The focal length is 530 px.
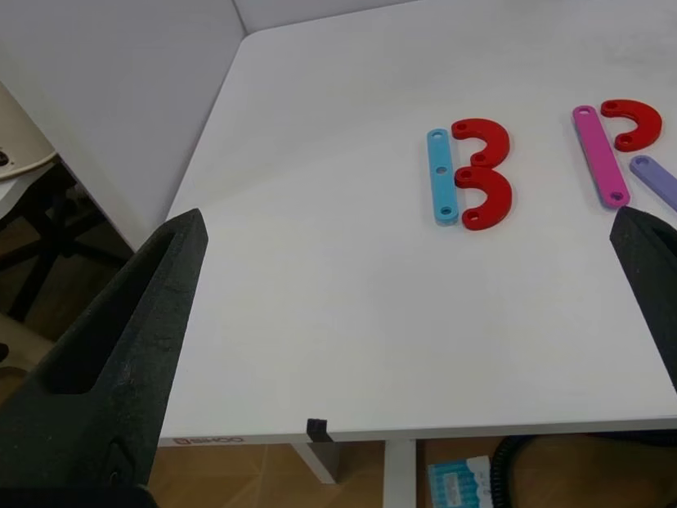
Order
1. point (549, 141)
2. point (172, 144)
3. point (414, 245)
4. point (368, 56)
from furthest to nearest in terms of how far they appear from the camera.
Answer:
point (368, 56) > point (172, 144) > point (549, 141) > point (414, 245)

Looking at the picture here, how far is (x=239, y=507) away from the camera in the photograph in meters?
0.978

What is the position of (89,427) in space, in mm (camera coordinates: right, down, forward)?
(-33, 23, 73)

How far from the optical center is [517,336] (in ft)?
1.146

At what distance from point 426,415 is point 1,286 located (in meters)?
1.675

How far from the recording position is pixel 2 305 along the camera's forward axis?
1.569 m

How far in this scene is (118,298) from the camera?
3.75 inches

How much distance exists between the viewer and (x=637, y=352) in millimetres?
319

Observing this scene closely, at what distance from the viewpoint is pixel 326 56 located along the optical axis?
26.24 inches

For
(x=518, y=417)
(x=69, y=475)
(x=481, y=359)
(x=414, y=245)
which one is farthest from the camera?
(x=414, y=245)

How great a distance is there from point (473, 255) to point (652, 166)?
0.162 metres

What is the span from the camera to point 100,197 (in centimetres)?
48.3

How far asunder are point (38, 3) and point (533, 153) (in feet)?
1.363

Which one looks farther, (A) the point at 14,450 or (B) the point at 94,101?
(B) the point at 94,101

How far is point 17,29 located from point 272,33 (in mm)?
420

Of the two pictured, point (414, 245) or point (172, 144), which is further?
point (172, 144)

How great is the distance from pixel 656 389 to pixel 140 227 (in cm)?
44.3

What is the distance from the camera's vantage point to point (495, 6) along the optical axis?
640mm

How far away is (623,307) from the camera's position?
340 millimetres

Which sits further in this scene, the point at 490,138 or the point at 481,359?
the point at 490,138

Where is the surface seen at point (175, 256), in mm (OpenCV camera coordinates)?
(-32, 0, 108)

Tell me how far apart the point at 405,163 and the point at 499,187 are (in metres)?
0.099

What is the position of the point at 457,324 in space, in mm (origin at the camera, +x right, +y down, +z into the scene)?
(84, 49, 368)
